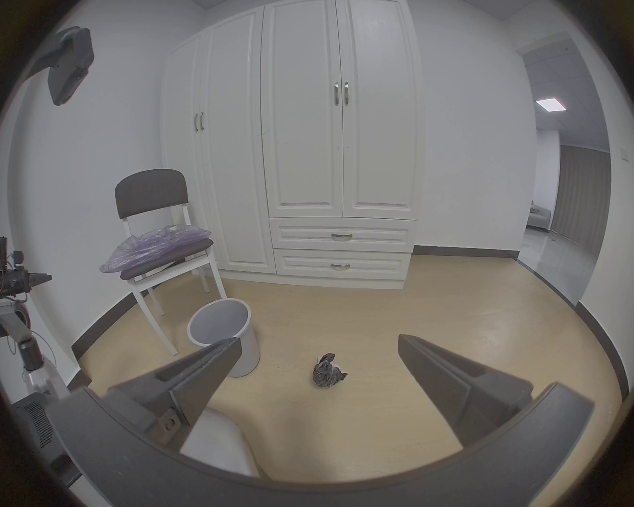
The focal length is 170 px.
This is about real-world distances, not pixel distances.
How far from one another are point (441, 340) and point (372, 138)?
0.983m

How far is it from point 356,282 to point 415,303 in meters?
0.375

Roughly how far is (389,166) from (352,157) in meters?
0.180

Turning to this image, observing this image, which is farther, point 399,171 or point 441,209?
point 441,209

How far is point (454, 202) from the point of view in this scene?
119.8 centimetres

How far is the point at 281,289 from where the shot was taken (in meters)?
1.060

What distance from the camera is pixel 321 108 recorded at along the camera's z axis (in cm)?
64.4

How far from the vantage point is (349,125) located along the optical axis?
66.4cm

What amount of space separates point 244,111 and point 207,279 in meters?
1.138

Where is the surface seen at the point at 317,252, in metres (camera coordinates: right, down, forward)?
(0.002, -0.009, 0.964)

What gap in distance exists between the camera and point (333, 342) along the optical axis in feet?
2.267

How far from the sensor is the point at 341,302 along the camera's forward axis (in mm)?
936

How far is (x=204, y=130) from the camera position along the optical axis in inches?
28.72

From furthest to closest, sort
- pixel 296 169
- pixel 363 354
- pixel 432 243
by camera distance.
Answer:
pixel 432 243 > pixel 296 169 > pixel 363 354

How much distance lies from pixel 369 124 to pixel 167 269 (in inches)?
40.91

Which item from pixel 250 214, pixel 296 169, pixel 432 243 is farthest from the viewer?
pixel 432 243

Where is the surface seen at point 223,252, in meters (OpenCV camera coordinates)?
(-0.629, -0.015, 1.062)

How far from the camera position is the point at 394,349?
0.633 meters

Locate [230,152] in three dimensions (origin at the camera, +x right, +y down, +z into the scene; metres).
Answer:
(-0.464, -0.546, 0.780)

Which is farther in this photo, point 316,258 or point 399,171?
point 316,258

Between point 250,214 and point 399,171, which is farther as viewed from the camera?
point 250,214

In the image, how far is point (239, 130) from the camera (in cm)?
72.3

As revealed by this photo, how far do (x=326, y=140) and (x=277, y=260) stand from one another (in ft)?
2.321
